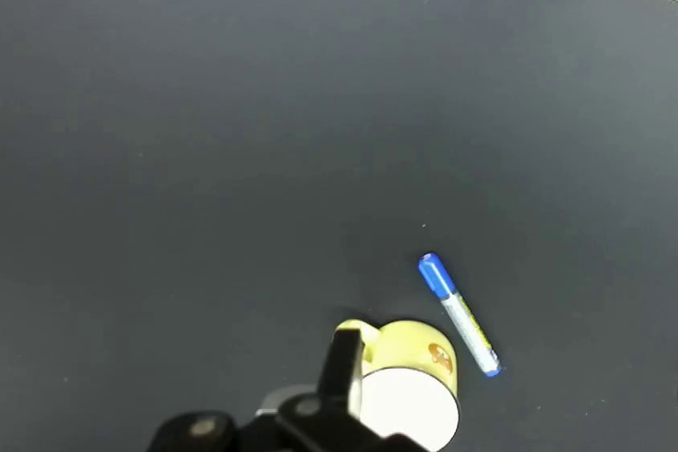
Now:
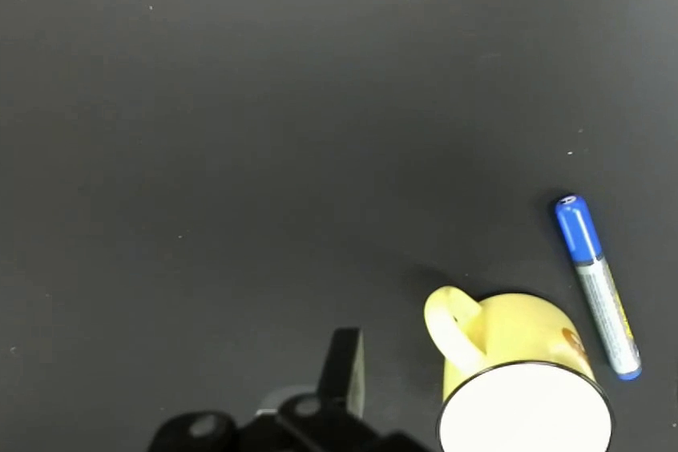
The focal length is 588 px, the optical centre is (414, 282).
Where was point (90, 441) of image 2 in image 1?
[120, 445]
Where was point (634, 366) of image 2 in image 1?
[494, 366]
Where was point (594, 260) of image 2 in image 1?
[450, 295]
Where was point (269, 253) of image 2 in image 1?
[233, 303]
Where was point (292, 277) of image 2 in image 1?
[251, 319]
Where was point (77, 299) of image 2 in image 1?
[105, 343]
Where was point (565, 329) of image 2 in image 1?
[432, 344]
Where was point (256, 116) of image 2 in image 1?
[214, 215]
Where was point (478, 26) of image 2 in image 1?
[349, 151]
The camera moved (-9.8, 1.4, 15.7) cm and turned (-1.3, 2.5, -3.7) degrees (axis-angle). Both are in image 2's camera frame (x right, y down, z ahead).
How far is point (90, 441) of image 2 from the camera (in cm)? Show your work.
Same point in image 1: (120, 445)
Lens distortion: small
Corrected for the turn = (120, 445) rotated by (1.3, -2.5, 3.7) degrees = (79, 414)
Parallax in y = 414 - 441 = -27 px
Pixels from centre = 414 - 282 = 132 px
Depth = (focal length * move down - pixels from centre * move ahead) / parallax = (588 * 1.4 - 132 * 15.7) / (-27) = (823.2 - 2072.4) / (-27) = -1249.2 / (-27) = 46.3 cm
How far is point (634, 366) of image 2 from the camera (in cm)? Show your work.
Same point in image 1: (494, 366)
Lens distortion: small
Corrected for the turn = (494, 366) rotated by (1.3, -2.5, 3.7) degrees = (463, 356)
Parallax in x = 463 - 634 = -171 px
Pixels from centre = 463 - 414 = 49 px
Depth = (focal length * move right - pixels from centre * move ahead) / parallax = (588 * (-9.8) - 49 * 15.7) / (-171) = (-5762.4 - 769.3) / (-171) = -6531.7 / (-171) = 38.2 cm
